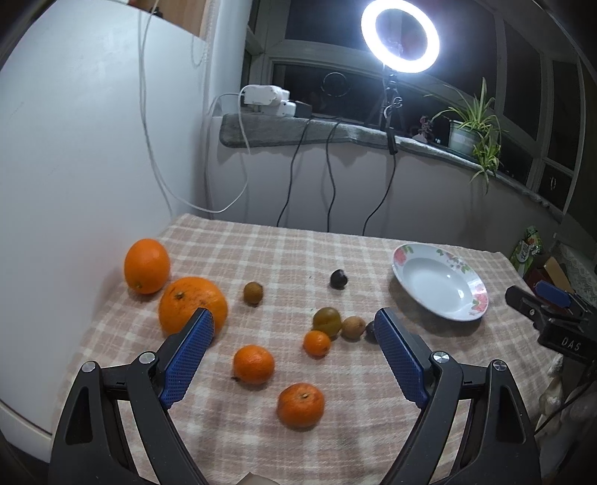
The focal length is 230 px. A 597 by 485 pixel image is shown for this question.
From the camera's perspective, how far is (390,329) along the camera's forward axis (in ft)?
0.299

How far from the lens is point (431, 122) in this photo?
0.981 m

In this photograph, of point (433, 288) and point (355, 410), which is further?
point (433, 288)

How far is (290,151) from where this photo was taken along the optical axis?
0.514m

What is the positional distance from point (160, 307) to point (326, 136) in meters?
0.475

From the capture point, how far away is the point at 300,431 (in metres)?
0.145

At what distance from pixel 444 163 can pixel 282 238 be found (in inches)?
19.42

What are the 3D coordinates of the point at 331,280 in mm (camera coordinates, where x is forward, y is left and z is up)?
(304, -50, -43)

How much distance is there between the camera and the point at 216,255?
0.334m

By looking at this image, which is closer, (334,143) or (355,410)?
(355,410)

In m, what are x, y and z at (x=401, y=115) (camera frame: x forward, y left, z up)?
(0.512, -0.301, 0.373)

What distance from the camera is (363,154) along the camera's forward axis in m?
0.509

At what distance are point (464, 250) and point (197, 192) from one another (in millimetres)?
665

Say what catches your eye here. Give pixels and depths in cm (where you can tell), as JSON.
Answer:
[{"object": "white cabinet wall", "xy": [75, 168]}, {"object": "greenish fruit", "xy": [327, 319], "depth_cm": 22.7}, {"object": "ring light", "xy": [400, 36]}, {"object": "dark fruit", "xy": [338, 279], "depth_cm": 29.8}]

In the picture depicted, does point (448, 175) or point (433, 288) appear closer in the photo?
point (433, 288)

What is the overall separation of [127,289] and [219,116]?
430 millimetres

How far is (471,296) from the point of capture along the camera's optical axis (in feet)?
0.899

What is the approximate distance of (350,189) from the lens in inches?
22.19
